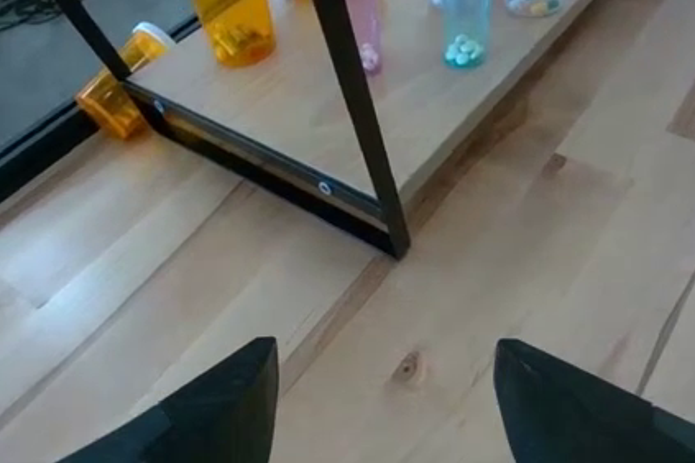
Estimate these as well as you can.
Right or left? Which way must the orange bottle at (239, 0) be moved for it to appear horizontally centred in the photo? right
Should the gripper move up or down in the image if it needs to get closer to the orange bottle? up
